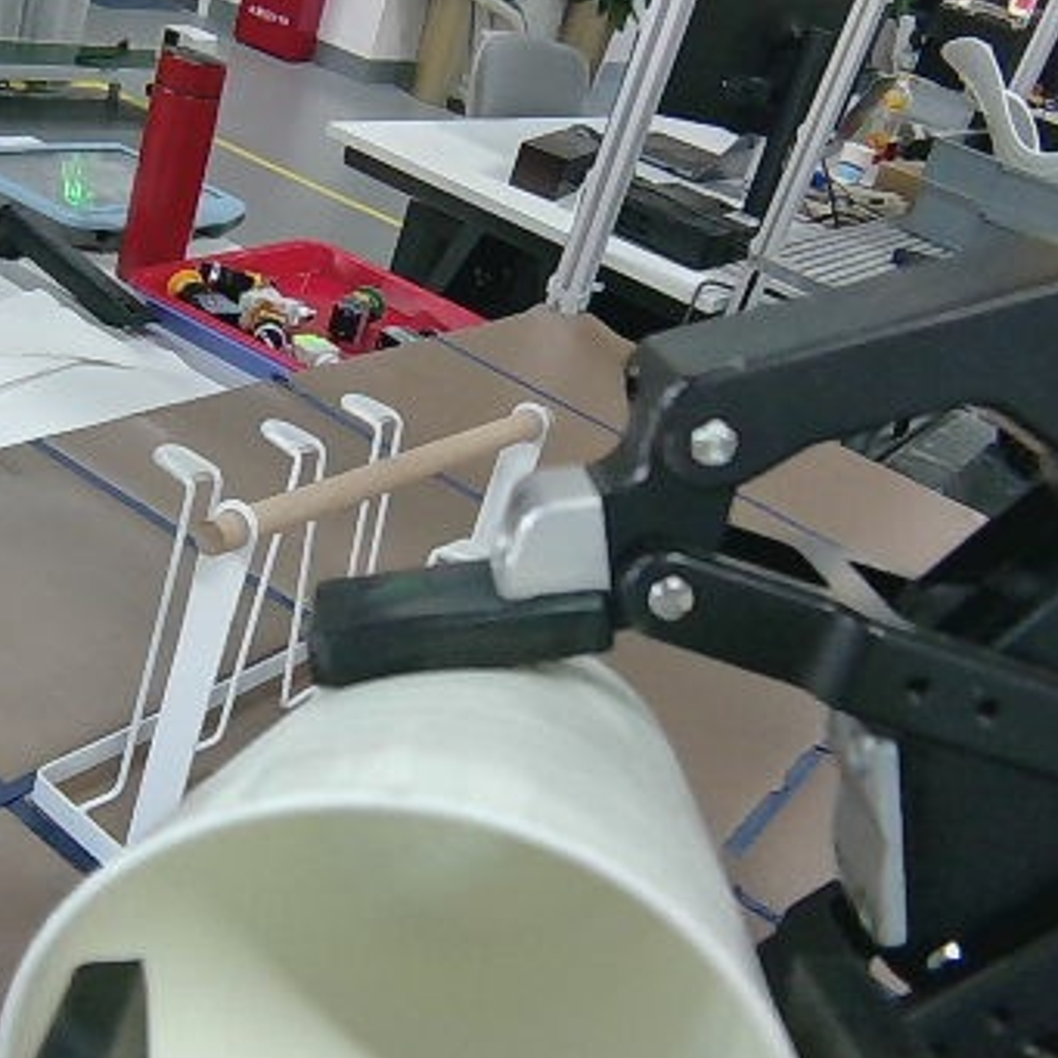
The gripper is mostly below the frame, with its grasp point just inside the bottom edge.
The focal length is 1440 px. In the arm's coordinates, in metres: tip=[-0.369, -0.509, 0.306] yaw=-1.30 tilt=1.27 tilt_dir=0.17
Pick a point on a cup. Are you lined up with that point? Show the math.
Cup: pixel (435, 932)
Going straight down, the gripper lands at: (488, 1018)
Gap right in the picture: about -0.001 m
Gap up in the picture: about 0.027 m
Picture right, in the arm's axes = (cos(yaw), sin(yaw)) = (cos(-1.30), sin(-1.30)) = (0.267, -0.964)
Picture up, in the arm's axes = (-sin(yaw), cos(yaw)) = (0.964, 0.267)
Move = gap right * picture right + gap up * picture up = -0.001 * (0.267, -0.964) + 0.027 * (0.964, 0.267) = (0.026, 0.008) m
Goal = tip + move = (-0.369, -0.509) + (0.026, 0.008) = (-0.343, -0.501) m
Distance to move = sqrt(0.026^2 + 0.008^2) = 0.027 m
Lined up (within 0.02 m)? 0.027 >= 0.02, so no
